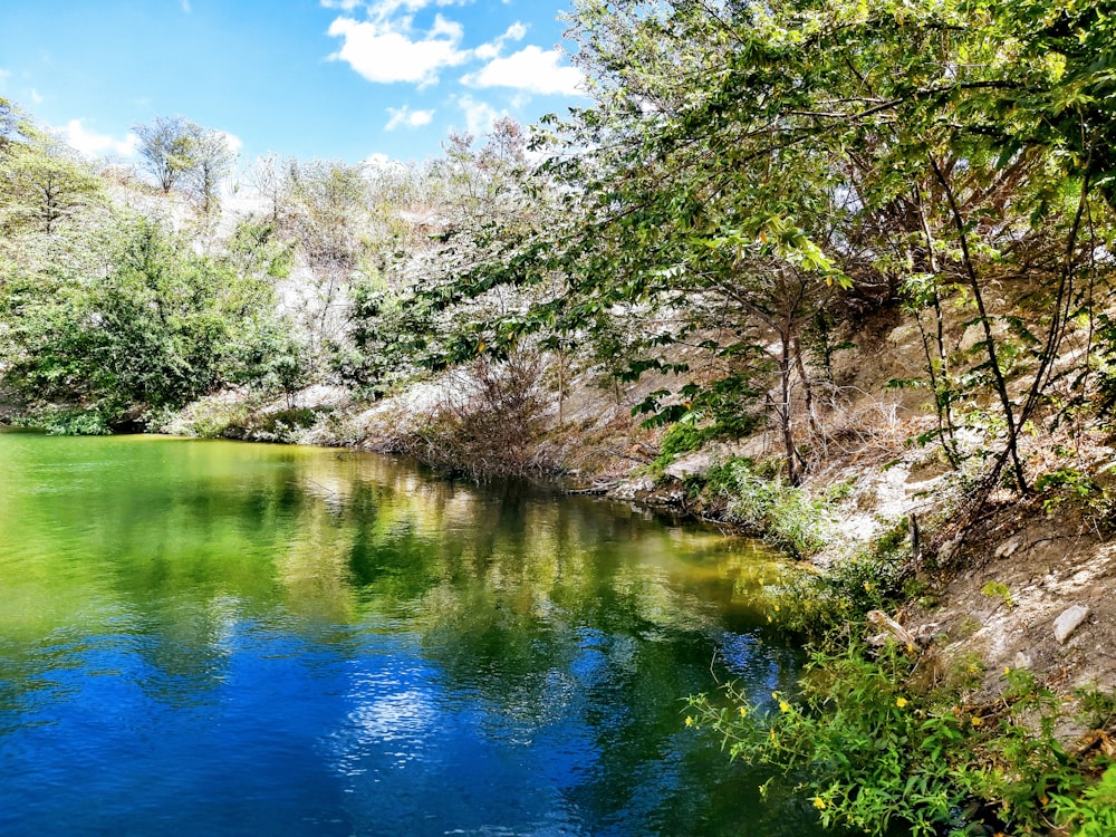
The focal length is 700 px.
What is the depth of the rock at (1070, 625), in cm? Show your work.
Edge pixels: (1087, 606), (1056, 641)
True size ~ 32.0 cm
Size in pixels = sqrt((1087 - 1056)**2 + (641 - 606)**2) = 47 px
Depth = focal length * true size / size in pixels = 700 * 32.0 / 47 = 476.6 cm
